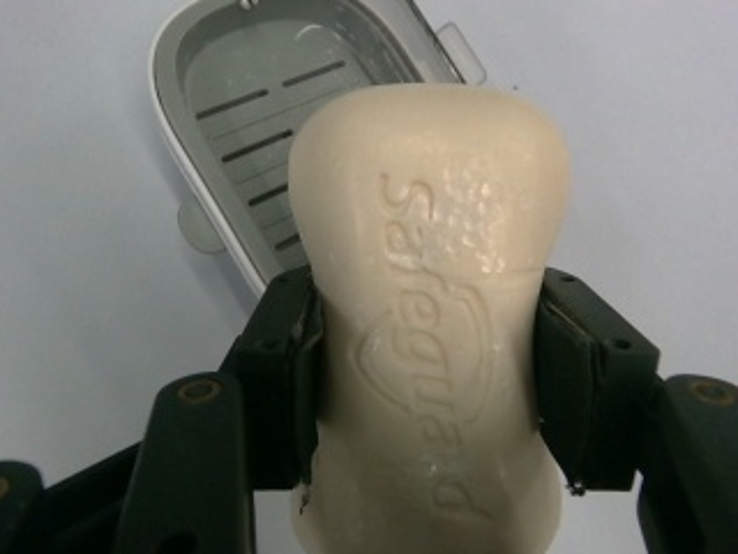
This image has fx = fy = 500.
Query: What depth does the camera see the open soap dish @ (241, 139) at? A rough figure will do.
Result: Approximately 162 millimetres
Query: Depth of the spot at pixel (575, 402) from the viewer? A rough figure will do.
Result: Approximately 70 millimetres
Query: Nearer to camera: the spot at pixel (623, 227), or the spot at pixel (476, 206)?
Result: The spot at pixel (476, 206)
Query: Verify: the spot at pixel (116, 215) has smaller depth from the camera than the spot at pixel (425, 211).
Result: No
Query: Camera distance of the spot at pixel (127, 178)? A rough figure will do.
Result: Approximately 196 millimetres
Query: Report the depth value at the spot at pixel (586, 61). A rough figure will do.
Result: Approximately 220 millimetres
